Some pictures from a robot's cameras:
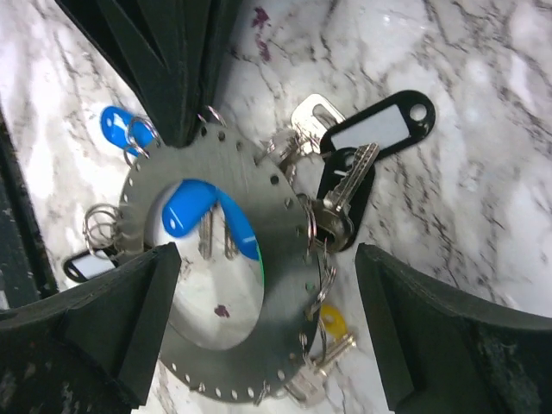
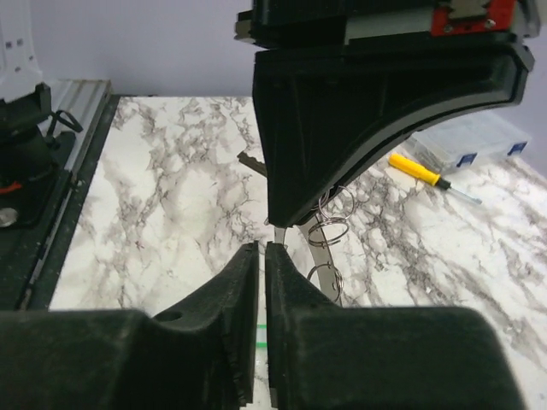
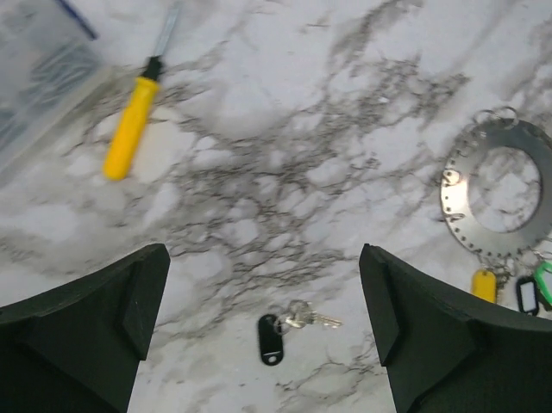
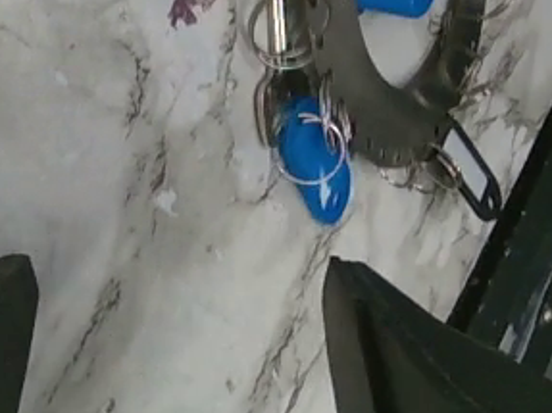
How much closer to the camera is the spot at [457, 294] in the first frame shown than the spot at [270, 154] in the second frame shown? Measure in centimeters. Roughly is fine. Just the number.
8
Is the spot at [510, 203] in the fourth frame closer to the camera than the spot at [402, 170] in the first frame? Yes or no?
no
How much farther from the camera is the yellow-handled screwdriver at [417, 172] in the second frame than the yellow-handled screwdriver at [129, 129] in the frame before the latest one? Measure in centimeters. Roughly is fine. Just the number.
26
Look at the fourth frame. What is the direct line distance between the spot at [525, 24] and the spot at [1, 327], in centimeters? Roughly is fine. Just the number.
31
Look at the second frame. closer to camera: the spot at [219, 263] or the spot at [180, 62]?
spot at [219, 263]
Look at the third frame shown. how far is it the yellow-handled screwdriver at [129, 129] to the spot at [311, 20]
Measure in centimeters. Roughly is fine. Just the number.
18
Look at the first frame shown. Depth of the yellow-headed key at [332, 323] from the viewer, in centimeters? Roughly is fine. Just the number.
16
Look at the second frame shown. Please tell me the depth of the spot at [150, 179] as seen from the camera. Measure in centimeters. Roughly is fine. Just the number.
47
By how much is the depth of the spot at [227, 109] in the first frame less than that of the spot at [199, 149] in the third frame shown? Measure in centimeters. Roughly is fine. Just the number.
11
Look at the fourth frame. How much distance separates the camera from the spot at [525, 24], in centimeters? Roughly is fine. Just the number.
36
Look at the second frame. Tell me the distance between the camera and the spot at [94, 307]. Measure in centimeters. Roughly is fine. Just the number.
33
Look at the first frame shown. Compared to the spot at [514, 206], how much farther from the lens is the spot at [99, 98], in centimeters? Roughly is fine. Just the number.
8
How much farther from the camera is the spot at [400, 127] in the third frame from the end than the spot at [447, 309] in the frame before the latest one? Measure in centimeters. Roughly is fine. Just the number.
4
